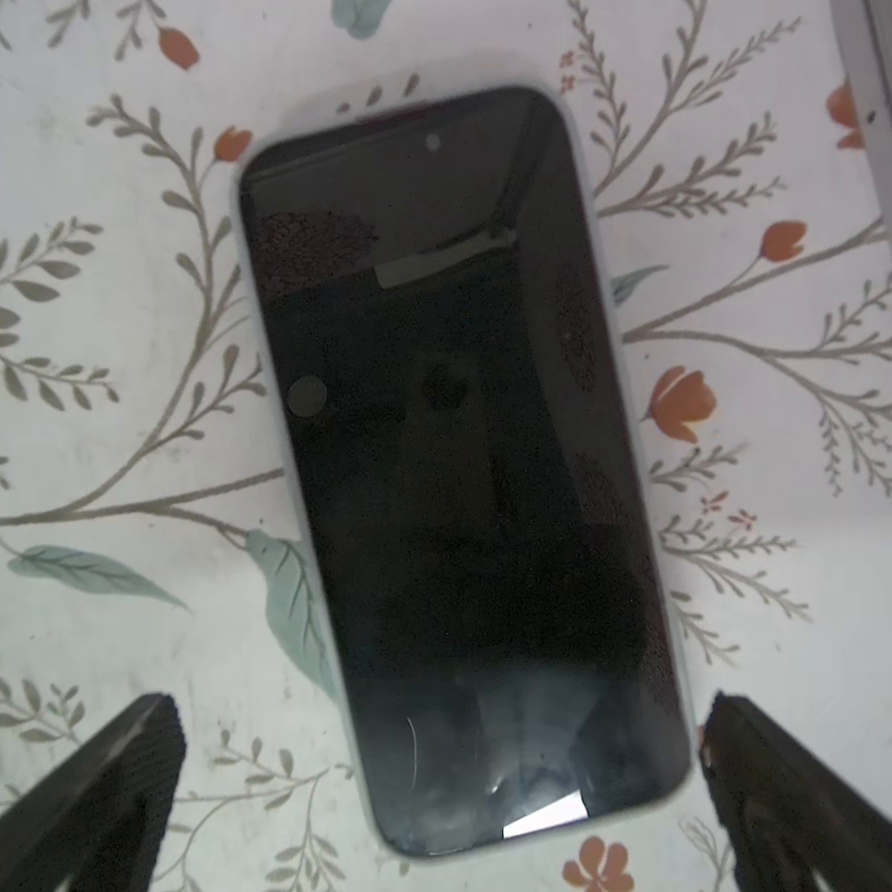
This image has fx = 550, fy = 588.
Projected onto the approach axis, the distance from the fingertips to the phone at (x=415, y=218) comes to 6 cm.
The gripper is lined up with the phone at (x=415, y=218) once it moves 1 cm to the left and 7 cm up.
